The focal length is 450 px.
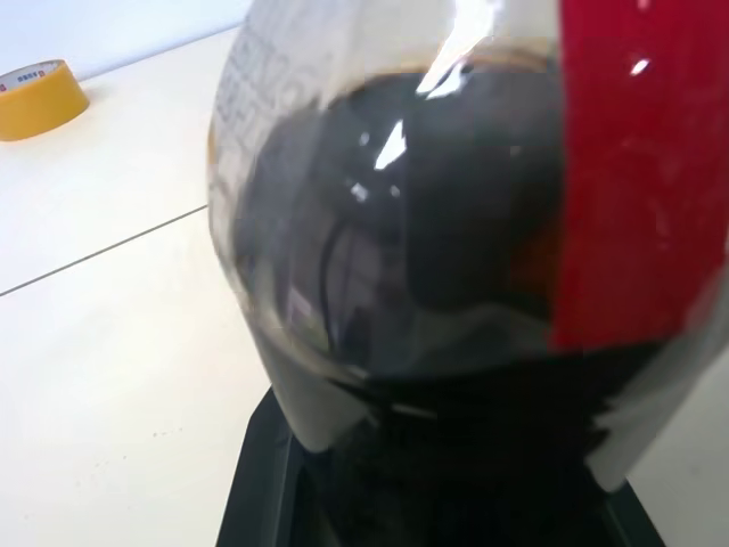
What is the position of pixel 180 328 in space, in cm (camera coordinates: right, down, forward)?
(-7.2, 2.0, 17.9)

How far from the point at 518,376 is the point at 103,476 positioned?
12.6 cm

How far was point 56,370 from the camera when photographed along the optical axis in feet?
0.574

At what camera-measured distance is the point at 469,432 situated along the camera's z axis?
70 millimetres

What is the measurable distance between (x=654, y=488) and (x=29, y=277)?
27.4 centimetres

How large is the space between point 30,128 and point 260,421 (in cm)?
43.2

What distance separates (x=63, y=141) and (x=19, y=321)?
230 millimetres

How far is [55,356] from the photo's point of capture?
0.182 m

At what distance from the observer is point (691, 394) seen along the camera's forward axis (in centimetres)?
12.4

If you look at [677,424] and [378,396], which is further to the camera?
[677,424]

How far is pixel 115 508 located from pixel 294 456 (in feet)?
0.314

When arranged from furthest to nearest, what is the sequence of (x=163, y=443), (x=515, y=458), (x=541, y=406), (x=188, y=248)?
1. (x=188, y=248)
2. (x=163, y=443)
3. (x=541, y=406)
4. (x=515, y=458)

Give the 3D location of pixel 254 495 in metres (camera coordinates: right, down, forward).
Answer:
(-0.015, 0.031, 0.064)

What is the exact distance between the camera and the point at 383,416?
0.071 m

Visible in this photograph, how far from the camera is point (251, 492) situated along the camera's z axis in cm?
6.5

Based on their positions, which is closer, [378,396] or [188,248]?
[378,396]

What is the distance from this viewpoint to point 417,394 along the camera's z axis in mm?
81

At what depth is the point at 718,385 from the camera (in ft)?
0.405

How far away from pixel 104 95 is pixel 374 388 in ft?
1.569

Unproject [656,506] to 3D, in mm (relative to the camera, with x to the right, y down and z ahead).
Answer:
(69, 54, 104)

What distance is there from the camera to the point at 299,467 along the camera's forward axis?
6.4 centimetres

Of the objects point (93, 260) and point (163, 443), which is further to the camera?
point (93, 260)

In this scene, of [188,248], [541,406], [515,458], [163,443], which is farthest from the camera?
[188,248]
